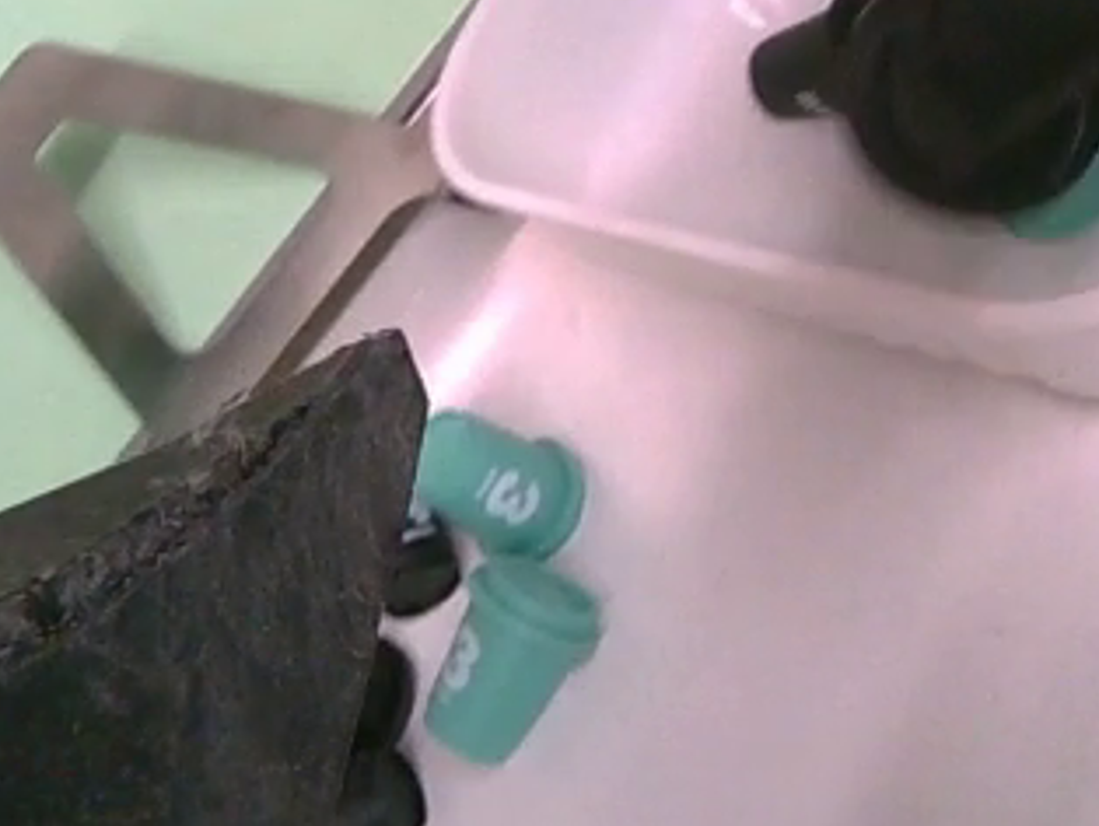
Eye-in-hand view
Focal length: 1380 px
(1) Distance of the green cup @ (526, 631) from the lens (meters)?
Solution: 0.327 m.
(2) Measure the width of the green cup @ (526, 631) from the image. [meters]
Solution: 0.027 m.
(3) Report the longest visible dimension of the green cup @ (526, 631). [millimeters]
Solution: 48 mm.
